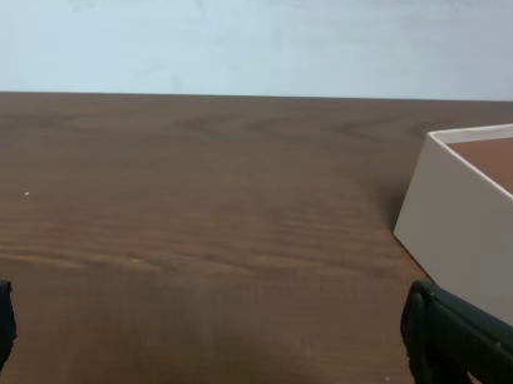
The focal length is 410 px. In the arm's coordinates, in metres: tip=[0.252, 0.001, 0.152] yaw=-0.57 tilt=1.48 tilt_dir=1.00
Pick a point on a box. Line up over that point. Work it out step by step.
Box: pixel (488, 247)
Going straight down, the gripper lands: below the image
Offset right in the image ≈ 0.183 m
Offset up in the image ≈ 0.127 m
Image right, in the arm's axes = (cos(yaw), sin(yaw)) = (cos(-0.57), sin(-0.57)) = (0.842, -0.540)
Image up, in the arm's axes = (-sin(yaw), cos(yaw)) = (0.540, 0.842)
Move = offset right * image right + offset up * image up = 0.183 * (0.842, -0.540) + 0.127 * (0.540, 0.842) = (0.223, 0.008) m
Goal = tip + move = (0.252, 0.001) + (0.223, 0.008) = (0.475, 0.009) m
Length of the move = sqrt(0.223^2 + 0.008^2) = 0.223 m
Lined up before the move (within 0.02 m)? 0.223 >= 0.02, so no
